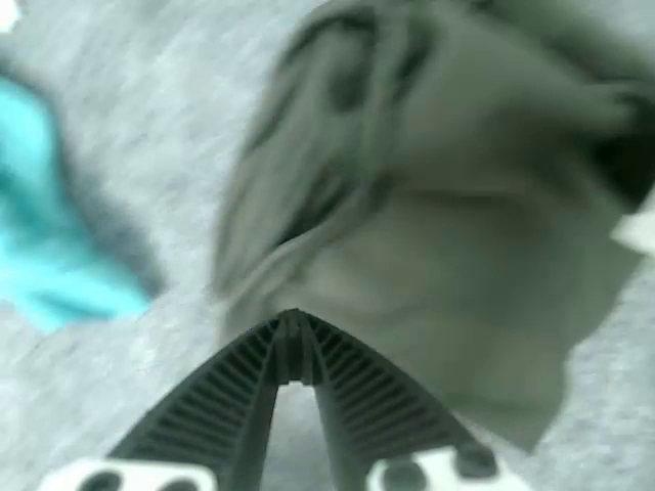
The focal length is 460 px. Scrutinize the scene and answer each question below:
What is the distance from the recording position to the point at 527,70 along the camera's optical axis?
0.177m

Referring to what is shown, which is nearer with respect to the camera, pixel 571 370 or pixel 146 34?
pixel 146 34

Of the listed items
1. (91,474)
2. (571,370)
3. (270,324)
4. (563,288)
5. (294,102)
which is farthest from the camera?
(571,370)

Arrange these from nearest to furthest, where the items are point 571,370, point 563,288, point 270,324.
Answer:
point 270,324, point 563,288, point 571,370

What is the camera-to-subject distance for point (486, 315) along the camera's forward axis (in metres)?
0.193

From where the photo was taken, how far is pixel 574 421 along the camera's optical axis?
23.8cm

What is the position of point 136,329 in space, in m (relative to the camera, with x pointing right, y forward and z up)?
(-0.085, 0.207, -0.037)

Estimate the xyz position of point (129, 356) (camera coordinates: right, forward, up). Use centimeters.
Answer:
(-8.9, 21.1, -4.9)

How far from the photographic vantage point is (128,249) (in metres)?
0.196

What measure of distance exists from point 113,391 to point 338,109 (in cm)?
16.3

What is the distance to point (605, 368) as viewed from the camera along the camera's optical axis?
229 mm

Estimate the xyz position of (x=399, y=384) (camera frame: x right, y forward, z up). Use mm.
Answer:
(16, 99, -29)

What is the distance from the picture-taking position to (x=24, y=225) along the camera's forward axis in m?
0.158

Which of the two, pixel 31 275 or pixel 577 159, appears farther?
pixel 577 159

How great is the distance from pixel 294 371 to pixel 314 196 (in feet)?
0.292

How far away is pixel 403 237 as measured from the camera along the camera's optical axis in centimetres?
19.3

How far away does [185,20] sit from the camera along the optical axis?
0.558 feet

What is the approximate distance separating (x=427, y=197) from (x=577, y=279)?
0.080m

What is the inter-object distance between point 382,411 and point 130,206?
0.471ft

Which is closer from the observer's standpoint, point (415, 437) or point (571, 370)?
point (415, 437)

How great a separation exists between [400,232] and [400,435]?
11.7 cm

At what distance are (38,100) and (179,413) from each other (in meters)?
0.141

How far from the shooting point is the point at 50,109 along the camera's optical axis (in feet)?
0.571
